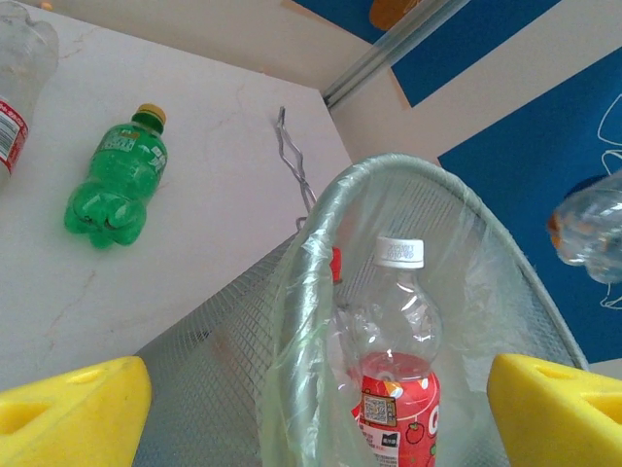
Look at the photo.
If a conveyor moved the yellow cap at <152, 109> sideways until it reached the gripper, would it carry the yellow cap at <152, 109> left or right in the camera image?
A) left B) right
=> B) right
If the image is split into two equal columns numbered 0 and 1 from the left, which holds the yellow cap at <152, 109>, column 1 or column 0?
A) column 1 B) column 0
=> B) column 0
